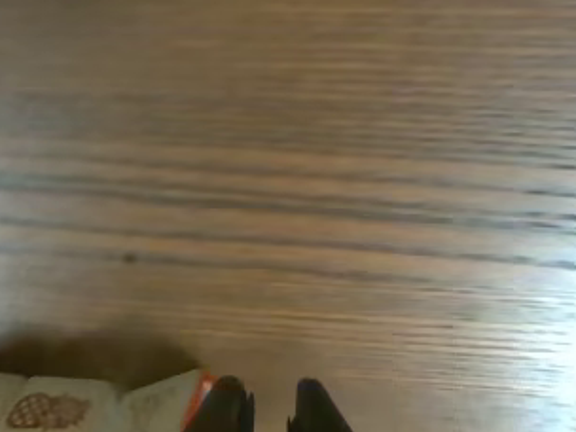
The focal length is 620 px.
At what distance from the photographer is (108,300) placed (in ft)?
0.63

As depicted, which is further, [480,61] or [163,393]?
[163,393]

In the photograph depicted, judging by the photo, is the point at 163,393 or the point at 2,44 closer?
the point at 2,44

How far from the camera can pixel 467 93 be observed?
0.15 meters

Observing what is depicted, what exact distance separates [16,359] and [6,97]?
9.2 cm

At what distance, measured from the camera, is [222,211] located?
0.17 metres

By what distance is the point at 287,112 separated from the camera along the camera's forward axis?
159 millimetres

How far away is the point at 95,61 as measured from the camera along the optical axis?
15.9cm

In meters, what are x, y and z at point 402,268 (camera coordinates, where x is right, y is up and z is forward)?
(0.032, -0.014, 0.175)

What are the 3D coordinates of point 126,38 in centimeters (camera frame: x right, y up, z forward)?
(-4.2, 4.6, 15.6)

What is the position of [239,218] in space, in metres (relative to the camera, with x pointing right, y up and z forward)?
(-0.014, -0.001, 0.174)

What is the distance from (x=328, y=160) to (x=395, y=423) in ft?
0.30

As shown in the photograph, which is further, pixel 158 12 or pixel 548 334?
pixel 548 334

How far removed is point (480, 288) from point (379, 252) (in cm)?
3.0

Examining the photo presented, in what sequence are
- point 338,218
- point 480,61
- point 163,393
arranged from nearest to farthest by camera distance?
1. point 480,61
2. point 338,218
3. point 163,393

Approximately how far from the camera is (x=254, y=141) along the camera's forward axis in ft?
0.54

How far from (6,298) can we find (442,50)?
15.2 cm

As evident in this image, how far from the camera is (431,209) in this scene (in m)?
0.17

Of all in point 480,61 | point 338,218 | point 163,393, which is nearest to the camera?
point 480,61

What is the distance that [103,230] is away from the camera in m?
0.18

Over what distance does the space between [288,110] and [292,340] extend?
72 mm

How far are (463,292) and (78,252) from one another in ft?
0.37

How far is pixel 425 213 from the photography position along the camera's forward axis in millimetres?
167
